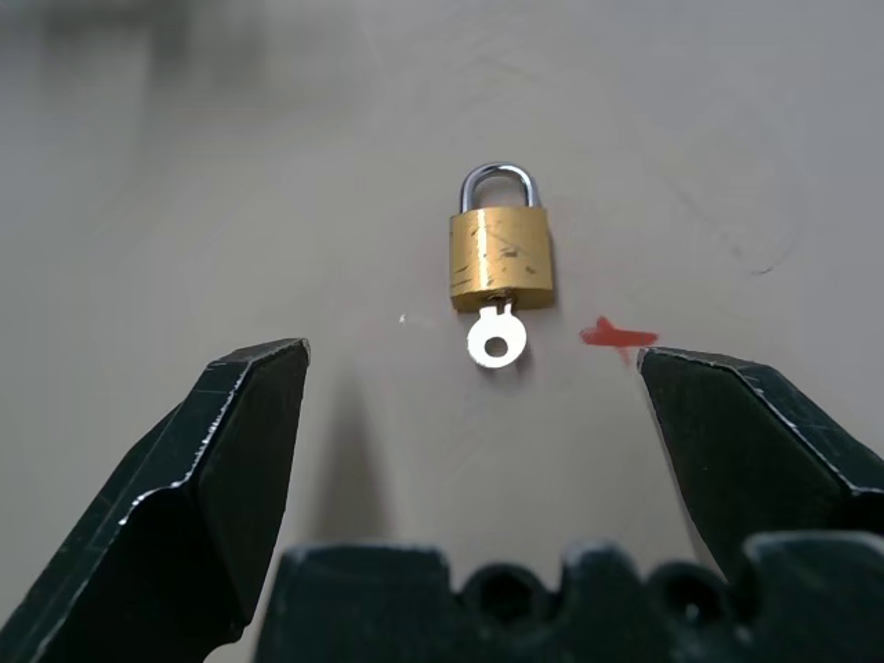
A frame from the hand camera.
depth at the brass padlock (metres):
0.122
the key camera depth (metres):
0.123
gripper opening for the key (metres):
0.013
